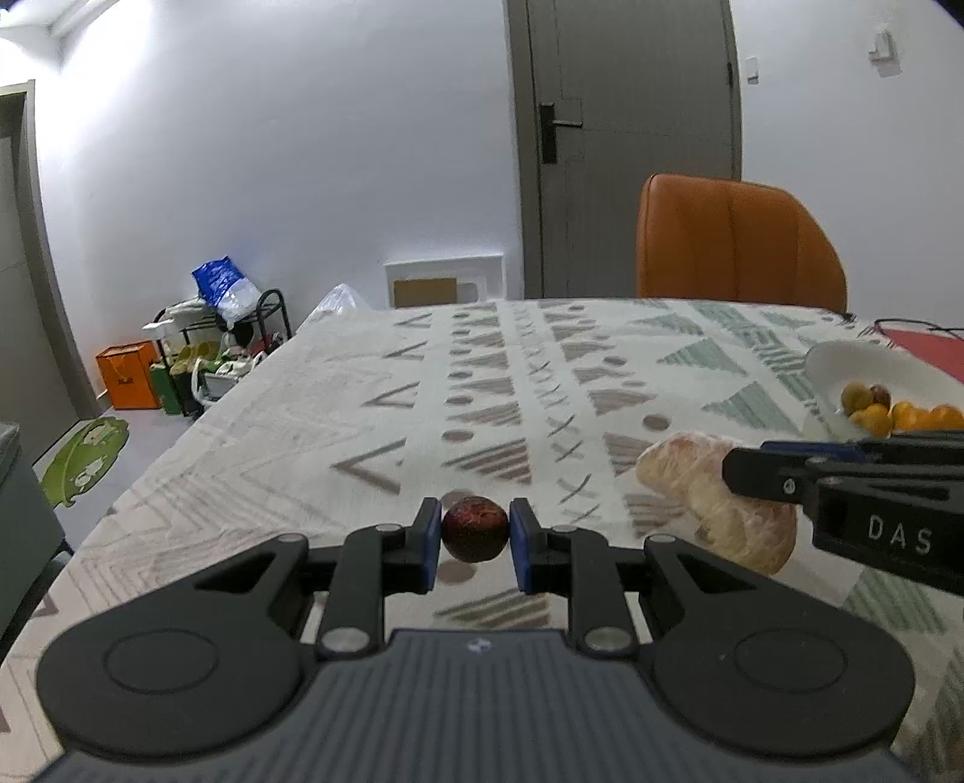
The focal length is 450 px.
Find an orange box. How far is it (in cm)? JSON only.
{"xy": [127, 377], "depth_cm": 177.9}
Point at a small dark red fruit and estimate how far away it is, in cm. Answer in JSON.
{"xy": [475, 535], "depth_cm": 12.8}
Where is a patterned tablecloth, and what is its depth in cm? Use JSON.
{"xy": [482, 374], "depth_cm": 34.9}
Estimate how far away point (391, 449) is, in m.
0.263
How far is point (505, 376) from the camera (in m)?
0.343
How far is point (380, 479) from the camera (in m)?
0.243
